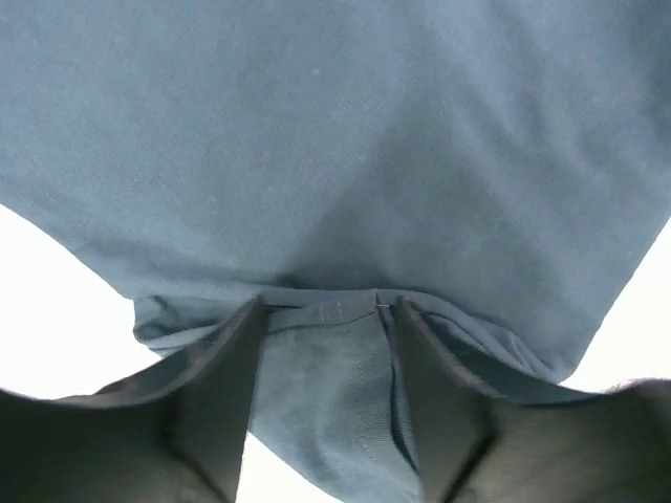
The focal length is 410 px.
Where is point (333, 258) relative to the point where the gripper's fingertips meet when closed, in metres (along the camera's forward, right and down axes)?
(0.002, 0.002, -0.019)

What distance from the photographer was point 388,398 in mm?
146

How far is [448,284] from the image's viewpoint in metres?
0.15

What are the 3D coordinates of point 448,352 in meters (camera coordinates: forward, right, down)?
(0.094, 0.026, 0.023)

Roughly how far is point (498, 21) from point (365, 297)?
105mm

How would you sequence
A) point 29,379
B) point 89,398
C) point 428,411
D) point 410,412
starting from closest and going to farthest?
point 89,398
point 428,411
point 410,412
point 29,379

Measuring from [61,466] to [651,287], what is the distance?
196 millimetres

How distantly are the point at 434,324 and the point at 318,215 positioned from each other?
58 millimetres

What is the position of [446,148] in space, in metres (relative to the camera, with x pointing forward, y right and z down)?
(0.145, 0.040, -0.037)

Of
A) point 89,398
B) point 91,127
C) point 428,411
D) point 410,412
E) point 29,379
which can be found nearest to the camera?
point 89,398

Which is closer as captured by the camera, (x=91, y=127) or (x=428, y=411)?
(x=428, y=411)

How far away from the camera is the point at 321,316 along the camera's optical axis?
0.15 metres

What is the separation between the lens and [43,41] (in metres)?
0.14

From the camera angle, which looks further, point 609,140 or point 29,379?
point 29,379

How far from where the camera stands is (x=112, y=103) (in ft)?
0.46

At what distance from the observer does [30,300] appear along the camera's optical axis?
16.1 cm

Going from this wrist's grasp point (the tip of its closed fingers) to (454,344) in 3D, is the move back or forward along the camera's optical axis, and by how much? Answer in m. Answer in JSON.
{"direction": "back", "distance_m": 0.049}

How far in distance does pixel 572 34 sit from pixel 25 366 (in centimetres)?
24.3

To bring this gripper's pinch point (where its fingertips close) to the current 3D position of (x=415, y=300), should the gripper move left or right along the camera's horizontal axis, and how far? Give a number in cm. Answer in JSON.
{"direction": "right", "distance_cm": 3.2}

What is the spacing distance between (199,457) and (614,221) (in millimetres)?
158

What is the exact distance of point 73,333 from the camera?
0.538ft

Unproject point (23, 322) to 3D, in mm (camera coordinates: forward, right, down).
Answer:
(163, -125, 28)

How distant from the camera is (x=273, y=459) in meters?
0.18

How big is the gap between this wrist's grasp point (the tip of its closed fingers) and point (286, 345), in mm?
21

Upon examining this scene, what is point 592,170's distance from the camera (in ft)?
0.48

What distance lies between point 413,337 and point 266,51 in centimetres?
10.5
